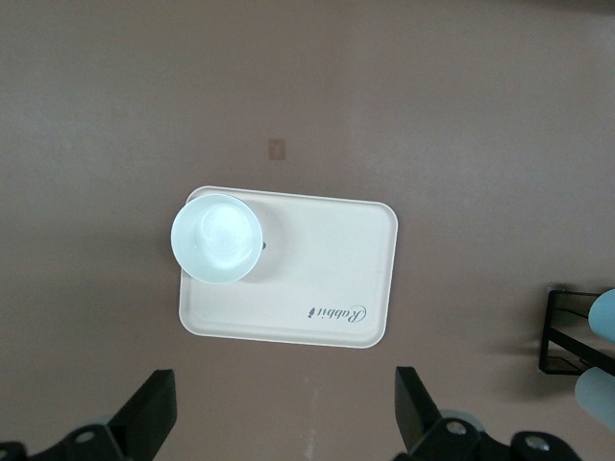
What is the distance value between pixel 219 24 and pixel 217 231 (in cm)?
28.9

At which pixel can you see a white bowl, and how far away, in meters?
[217,239], 0.525 meters

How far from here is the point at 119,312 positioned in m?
0.554

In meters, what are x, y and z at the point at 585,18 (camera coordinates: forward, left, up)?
(0.532, -0.394, 0.310)

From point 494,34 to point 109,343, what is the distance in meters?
0.727

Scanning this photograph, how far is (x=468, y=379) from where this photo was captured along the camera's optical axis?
585 millimetres

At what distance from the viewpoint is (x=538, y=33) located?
0.531 metres

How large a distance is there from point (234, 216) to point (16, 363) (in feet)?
1.327

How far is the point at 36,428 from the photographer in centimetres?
56.8

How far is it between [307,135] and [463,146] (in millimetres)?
231

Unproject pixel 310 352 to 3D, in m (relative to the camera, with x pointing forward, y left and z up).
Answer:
(0.571, 0.000, -0.181)

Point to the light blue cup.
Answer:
[603, 317]

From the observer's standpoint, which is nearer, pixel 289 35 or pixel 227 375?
pixel 289 35

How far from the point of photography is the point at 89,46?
512 mm

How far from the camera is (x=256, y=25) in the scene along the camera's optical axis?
516 millimetres

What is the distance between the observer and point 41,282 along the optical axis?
1.787 ft

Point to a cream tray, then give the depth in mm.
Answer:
(317, 279), 556 mm

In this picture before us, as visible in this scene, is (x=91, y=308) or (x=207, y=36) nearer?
(x=207, y=36)

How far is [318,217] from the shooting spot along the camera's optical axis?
54.7 centimetres
